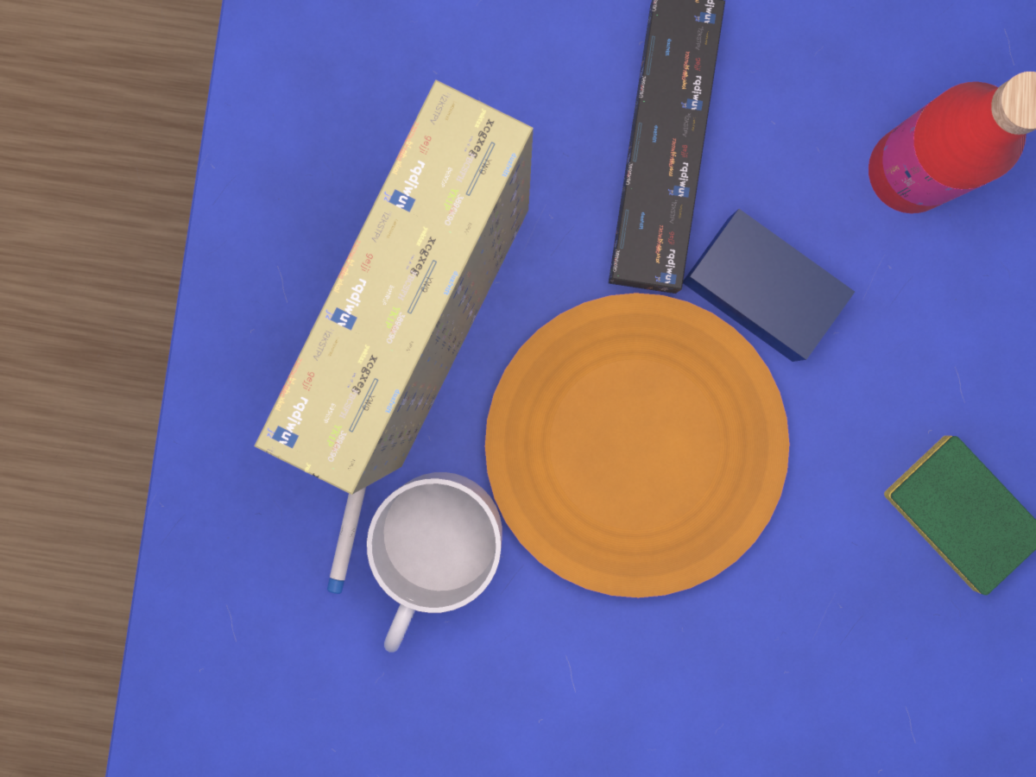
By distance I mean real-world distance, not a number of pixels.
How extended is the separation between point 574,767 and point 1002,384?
0.39 meters

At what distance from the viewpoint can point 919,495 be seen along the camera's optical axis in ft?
3.20

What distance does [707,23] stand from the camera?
96.4cm

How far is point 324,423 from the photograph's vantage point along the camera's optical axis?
27.51 inches

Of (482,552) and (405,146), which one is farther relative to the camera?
(482,552)

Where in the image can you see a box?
[405,294]

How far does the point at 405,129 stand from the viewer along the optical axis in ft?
3.29

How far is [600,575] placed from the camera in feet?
3.22

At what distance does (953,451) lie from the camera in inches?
38.45

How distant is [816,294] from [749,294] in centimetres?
4.3

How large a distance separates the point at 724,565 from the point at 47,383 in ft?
4.06

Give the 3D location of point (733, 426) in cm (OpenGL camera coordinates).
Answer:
(14.5, -2.6, -99.3)

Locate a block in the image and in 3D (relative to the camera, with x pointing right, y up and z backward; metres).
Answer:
(768,287), at (0.162, 0.066, -0.953)

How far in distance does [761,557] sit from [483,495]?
0.20 metres

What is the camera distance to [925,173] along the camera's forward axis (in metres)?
0.89

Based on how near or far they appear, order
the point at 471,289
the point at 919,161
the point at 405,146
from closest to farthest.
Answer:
the point at 405,146 → the point at 471,289 → the point at 919,161

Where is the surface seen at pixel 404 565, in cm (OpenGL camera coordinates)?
(-7.7, -11.9, -99.6)

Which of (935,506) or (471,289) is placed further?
(935,506)

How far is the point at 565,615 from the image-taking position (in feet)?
3.28
